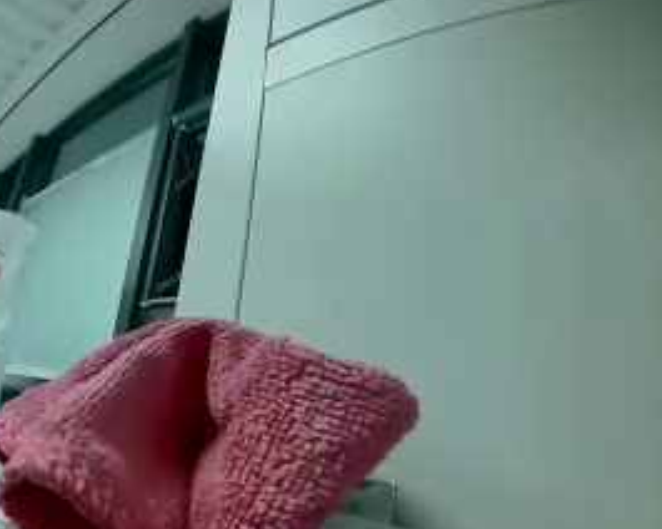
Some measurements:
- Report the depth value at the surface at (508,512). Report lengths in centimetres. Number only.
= 8
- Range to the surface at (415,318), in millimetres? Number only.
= 104
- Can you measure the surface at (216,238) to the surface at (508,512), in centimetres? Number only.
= 13
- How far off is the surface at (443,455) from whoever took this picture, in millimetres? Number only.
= 89
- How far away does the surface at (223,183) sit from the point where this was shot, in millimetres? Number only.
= 152
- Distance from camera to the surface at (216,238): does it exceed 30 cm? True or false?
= false
